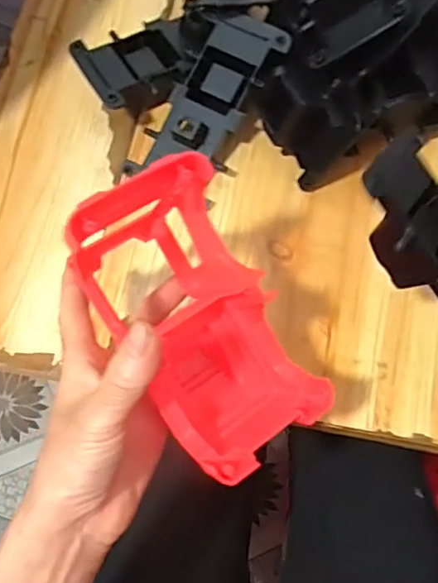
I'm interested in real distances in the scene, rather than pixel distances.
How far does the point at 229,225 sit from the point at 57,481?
23.6 centimetres

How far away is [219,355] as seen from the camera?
1.129ft

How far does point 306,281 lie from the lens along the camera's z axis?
41.3 centimetres

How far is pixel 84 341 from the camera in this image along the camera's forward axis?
12.01 inches

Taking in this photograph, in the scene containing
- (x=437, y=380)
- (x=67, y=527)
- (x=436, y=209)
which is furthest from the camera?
(x=437, y=380)

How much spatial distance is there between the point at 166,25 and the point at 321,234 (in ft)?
0.706

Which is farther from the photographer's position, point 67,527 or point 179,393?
point 179,393

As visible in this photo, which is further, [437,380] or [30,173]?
[30,173]

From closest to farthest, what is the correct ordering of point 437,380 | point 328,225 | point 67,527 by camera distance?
point 67,527 → point 437,380 → point 328,225

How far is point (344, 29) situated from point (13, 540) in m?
0.382

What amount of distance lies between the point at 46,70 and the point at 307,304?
1.006ft

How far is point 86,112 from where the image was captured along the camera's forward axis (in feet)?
1.558

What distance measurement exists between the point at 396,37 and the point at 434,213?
0.152 meters

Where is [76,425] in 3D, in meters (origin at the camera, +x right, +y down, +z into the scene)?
(-0.068, 0.064, 0.264)

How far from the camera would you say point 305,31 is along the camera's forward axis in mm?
424

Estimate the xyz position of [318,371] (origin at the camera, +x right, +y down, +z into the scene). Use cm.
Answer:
(6.8, 5.6, 38.6)

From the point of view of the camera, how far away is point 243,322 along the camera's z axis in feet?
1.074

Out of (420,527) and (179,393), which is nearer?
(179,393)

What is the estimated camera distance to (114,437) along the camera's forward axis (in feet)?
0.866

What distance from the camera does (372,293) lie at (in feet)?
1.345

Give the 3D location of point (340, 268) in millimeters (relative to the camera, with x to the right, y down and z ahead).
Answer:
(90, -17, 418)

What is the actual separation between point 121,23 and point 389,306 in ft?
1.135

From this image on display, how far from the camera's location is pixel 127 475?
29.3 centimetres
